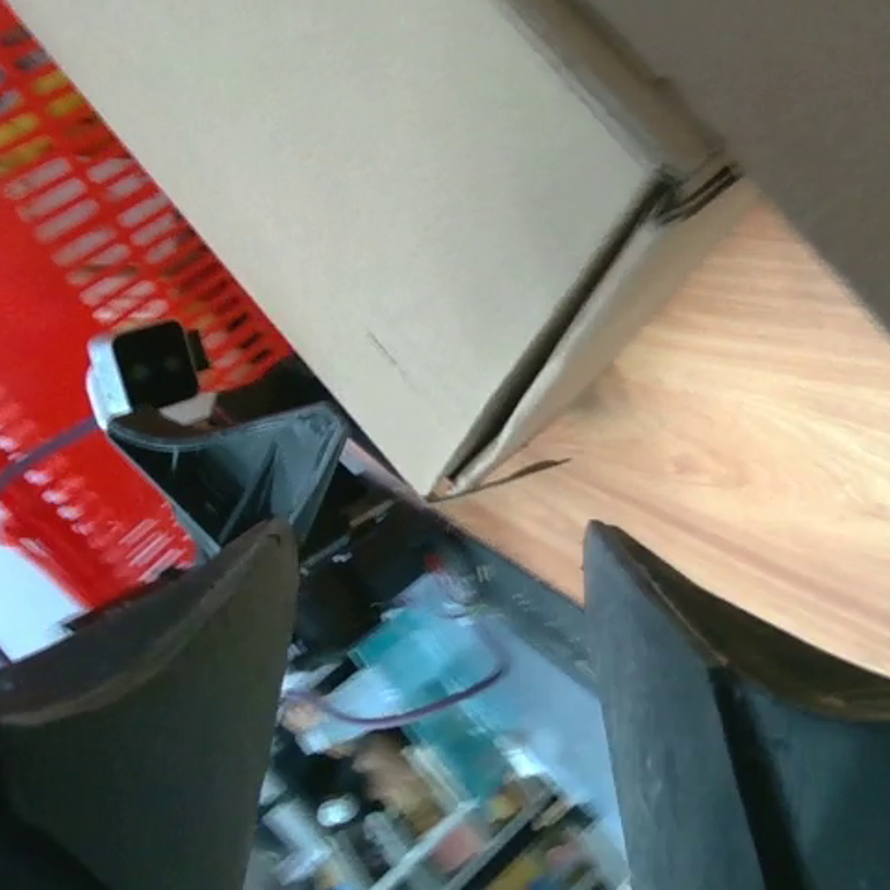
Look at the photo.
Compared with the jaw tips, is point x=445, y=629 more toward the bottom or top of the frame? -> Bottom.
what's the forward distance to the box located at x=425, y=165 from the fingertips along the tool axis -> Roughly 5.2 cm.
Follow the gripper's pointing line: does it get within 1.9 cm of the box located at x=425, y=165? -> no
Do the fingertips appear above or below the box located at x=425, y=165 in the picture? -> Below.
